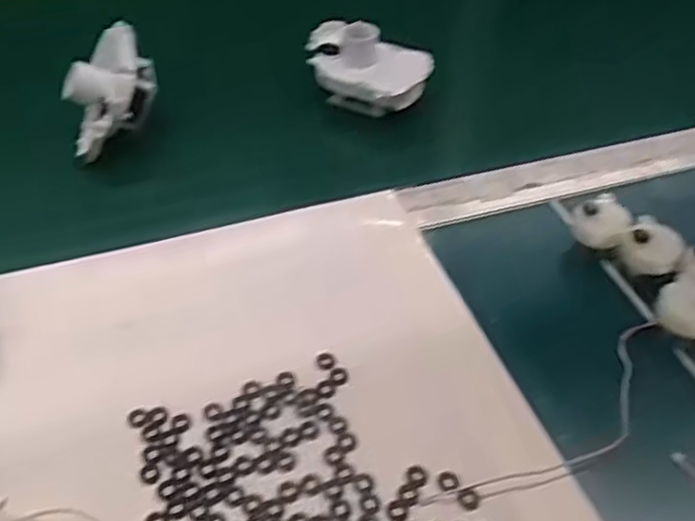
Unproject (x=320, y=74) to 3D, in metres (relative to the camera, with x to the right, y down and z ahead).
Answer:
(-0.021, -0.143, 0.546)

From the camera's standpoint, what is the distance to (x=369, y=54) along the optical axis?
538 mm

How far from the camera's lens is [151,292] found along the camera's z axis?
0.418 meters

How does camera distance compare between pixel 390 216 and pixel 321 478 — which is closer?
pixel 321 478

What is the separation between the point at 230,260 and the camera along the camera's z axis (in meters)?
0.436

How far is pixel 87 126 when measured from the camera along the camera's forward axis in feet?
1.618

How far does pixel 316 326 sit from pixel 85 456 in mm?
139

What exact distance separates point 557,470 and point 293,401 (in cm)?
13.3

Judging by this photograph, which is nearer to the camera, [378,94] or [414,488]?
[414,488]

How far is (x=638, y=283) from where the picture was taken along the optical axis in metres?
0.432

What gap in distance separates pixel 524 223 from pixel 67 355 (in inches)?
11.81

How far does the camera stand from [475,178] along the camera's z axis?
1.600ft

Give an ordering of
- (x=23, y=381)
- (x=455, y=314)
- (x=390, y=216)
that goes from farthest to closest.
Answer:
1. (x=390, y=216)
2. (x=455, y=314)
3. (x=23, y=381)

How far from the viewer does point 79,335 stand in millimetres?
397

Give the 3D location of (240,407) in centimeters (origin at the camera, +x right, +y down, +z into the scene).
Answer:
(-5.5, 7.6, 36.7)

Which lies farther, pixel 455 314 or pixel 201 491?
pixel 455 314

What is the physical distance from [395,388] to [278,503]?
0.086 meters

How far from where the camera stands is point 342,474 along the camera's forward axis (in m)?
0.344

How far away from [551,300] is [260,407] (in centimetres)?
19.8

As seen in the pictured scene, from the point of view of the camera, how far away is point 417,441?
35.7cm

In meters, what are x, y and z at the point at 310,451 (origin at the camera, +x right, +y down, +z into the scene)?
(-0.018, 0.094, 0.352)

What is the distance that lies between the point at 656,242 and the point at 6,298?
0.376m

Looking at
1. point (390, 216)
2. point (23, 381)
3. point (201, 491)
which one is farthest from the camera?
point (390, 216)
